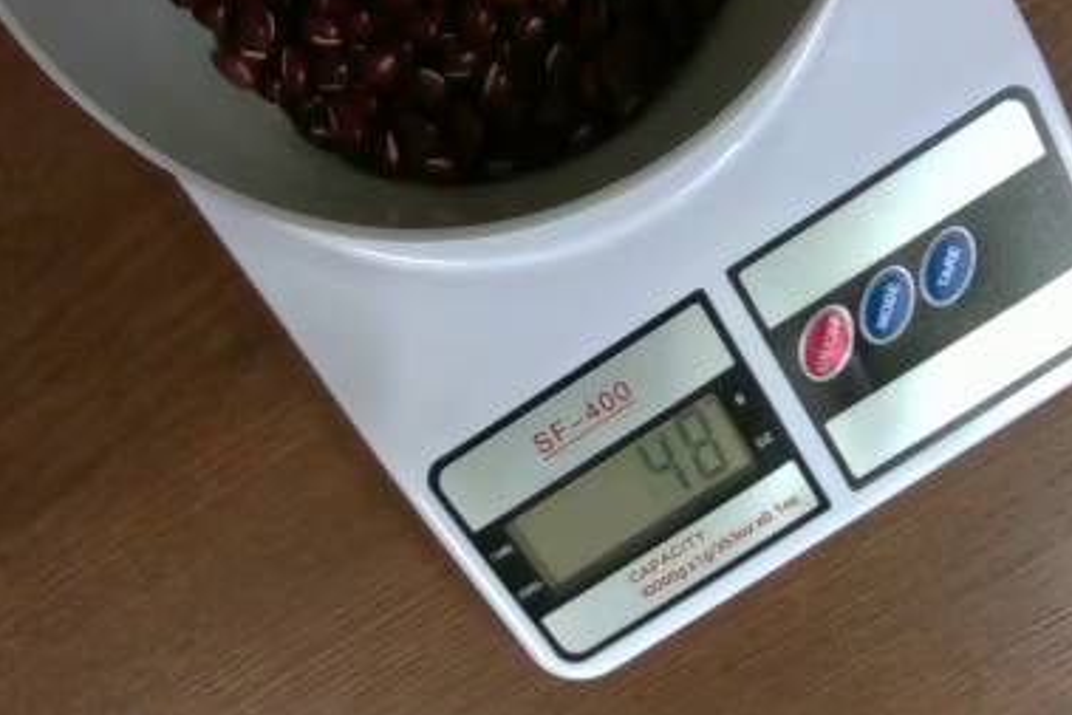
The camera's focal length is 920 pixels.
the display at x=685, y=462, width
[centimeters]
1.8
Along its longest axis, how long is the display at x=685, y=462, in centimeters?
5.2
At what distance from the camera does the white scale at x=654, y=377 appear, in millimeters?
189
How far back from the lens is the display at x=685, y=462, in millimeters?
195
